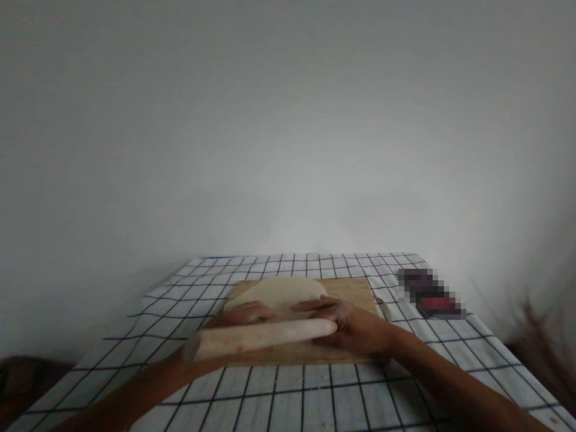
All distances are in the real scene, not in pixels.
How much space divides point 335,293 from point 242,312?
18.9cm

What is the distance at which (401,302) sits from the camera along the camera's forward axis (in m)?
0.356

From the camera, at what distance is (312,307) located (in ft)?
1.020

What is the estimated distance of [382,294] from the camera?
38.1 cm

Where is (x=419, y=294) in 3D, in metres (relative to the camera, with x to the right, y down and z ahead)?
(0.299, 0.239, 0.373)

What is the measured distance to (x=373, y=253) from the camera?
55.4 cm

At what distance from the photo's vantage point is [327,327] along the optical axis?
25.1cm

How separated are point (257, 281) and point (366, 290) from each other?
10.22 inches

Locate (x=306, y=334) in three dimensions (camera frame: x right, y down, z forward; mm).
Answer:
(24, 191, 229)

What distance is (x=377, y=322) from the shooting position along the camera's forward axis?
0.240 meters

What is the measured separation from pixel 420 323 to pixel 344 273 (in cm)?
20.7

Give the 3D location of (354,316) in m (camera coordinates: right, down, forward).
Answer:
(0.096, 0.191, 0.253)

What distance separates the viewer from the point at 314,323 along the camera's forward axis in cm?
24.5

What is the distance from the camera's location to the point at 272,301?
39.5cm

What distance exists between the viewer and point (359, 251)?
22.51 inches
